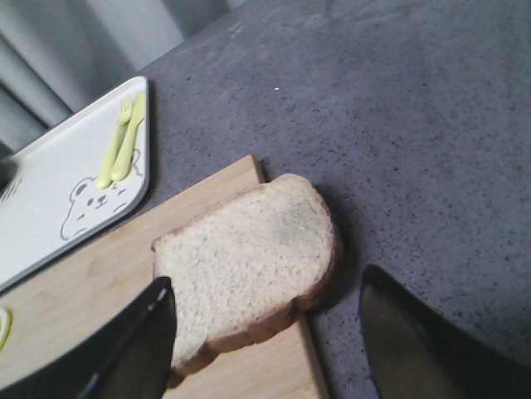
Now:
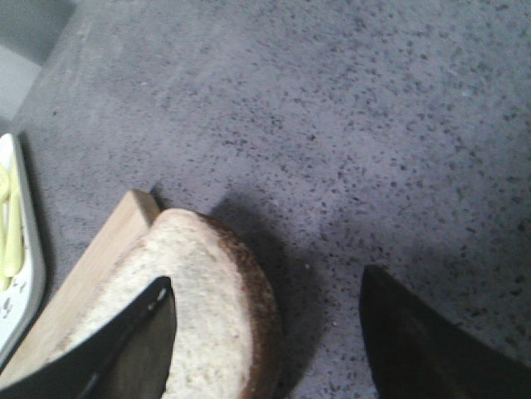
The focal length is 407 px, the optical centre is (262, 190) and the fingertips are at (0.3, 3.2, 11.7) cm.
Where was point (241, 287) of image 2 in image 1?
[330, 231]
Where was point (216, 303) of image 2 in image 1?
[309, 235]
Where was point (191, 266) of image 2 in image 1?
[296, 210]
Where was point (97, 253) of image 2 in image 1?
[210, 185]
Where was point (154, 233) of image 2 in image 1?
[274, 184]
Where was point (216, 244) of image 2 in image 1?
[319, 203]
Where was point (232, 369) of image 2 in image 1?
[310, 272]
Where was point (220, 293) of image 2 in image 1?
[314, 231]
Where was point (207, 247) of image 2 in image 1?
[311, 203]
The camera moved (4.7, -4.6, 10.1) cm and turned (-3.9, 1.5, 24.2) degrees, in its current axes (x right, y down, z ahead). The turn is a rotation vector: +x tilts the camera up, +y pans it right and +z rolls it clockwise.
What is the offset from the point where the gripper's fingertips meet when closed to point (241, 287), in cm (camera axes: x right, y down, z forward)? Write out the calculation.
Same point in image 1: (330, 231)
Lens distortion: small
Without the rotation = (330, 231) rotated by (3.9, -1.5, -24.2) degrees = (324, 175)
Shift in y = 175 − 287 = -112 px
Pixels from centre = 175 − 190 = -15 px
Depth = (focal length × move down − pixels from centre × move ahead) ÷ shift = (407 × (-4.6) − (-15) × 10.1) ÷ (-112) = (-1872.2 − (-151.5)) ÷ (-112) = -1720.7 ÷ (-112) = 15.4 cm
Right of the camera = (x − centre x) × depth ÷ focal length = (241 − 262) × 15.4 ÷ 407 = -0.8 cm
Down from the camera = (y − centre y) × depth ÷ focal length = (287 − 190) × 15.4 ÷ 407 = 3.7 cm
From the fingertips = (right, down, depth) − fingertips = (-0.8, 3.7, 15.4) − (0.3, 3.2, 11.7) = (-1.1, 0.5, 3.7) cm
Between the fingers? no
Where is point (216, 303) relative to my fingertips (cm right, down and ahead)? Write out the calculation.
Same point in image 1: (309, 235)
Lens distortion: small
Without the rotation = (309, 235) rotated by (3.9, -1.5, -24.2) degrees = (307, 187)
Shift in y = 187 − 303 = -116 px
Pixels from centre = 187 − 190 = -3 px
Depth = (focal length × move down − pixels from centre × move ahead) ÷ shift = (407 × (-4.6) − (-3) × 10.1) ÷ (-116) = (-1872.2 − (-30.3)) ÷ (-116) = -1841.9 ÷ (-116) = 15.9 cm
Right of the camera = (x − centre x) × depth ÷ focal length = (216 − 262) × 15.9 ÷ 407 = -1.8 cm
Down from the camera = (y − centre y) × depth ÷ focal length = (303 − 190) × 15.9 ÷ 407 = 4.4 cm
From the fingertips = (right, down, depth) − fingertips = (-1.8, 4.4, 15.9) − (0.3, 3.2, 11.7) = (-2.1, 1.2, 4.2) cm
Between the fingers? no
